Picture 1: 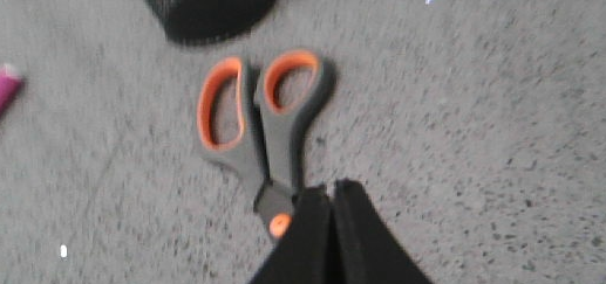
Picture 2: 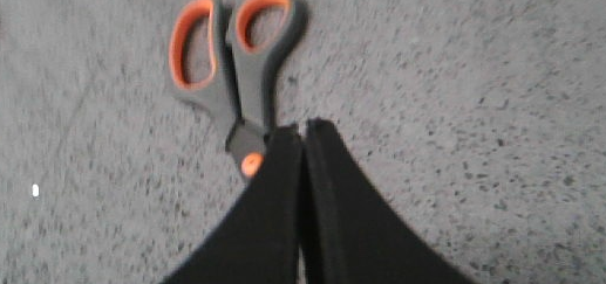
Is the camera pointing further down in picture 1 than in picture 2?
No.

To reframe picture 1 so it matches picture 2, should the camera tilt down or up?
Down.

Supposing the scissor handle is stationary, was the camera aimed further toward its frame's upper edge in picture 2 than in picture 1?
No.

